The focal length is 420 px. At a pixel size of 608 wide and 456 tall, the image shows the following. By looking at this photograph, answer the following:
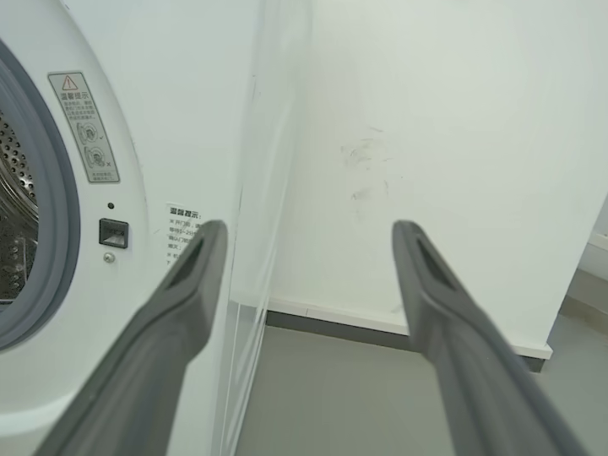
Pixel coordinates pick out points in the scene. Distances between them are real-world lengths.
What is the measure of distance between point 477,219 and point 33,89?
86.2cm

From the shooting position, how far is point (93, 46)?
0.258 m

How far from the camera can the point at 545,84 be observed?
2.660 ft

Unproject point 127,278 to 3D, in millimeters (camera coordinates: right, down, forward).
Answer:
(-144, 41, 339)

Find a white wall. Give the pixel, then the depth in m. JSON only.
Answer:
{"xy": [484, 120], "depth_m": 0.847}

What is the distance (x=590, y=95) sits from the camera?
81.1 cm

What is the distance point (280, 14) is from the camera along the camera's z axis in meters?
0.306

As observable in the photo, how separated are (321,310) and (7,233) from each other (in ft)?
2.183

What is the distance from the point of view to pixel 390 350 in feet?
3.381

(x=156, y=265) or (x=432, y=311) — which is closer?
(x=432, y=311)

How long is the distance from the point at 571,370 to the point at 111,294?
3.775ft

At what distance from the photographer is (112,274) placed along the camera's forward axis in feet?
1.118

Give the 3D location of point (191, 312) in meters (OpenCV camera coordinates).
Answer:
(-0.023, 0.017, 0.087)

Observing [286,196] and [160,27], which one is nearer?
[160,27]

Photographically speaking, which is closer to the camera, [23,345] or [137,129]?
[137,129]

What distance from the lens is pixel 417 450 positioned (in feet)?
2.530

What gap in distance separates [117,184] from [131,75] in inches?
3.40

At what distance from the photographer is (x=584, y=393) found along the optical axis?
3.245ft
